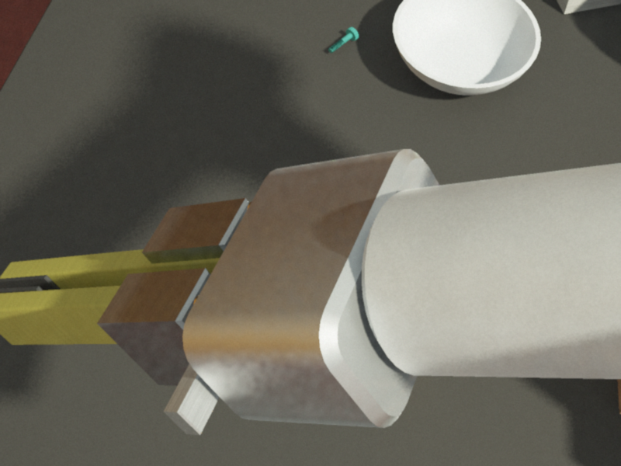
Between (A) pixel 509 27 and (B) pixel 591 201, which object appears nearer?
(B) pixel 591 201

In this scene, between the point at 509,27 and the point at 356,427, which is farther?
the point at 509,27

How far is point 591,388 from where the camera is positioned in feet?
1.76

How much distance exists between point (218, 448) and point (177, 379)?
0.25 m

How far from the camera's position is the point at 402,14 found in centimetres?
64.7

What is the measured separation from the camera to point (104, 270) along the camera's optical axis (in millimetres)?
296

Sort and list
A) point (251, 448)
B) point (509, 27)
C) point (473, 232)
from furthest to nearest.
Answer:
point (509, 27) → point (251, 448) → point (473, 232)

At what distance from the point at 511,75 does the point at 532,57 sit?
0.02 metres

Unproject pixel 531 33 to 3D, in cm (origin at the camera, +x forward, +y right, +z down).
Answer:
(64.2, 15.0, -13.6)

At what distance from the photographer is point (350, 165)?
246 millimetres

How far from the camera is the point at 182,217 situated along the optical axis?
0.28 metres

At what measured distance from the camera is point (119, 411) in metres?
0.52

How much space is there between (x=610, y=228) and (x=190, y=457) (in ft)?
1.22

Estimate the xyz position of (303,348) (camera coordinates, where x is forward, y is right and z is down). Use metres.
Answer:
(0.211, -0.002, 0.026)

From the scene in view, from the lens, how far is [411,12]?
0.66m

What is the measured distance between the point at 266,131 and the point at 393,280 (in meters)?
0.43

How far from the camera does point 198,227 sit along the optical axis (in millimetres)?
273

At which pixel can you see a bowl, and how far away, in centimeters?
[466,43], 66.7 centimeters
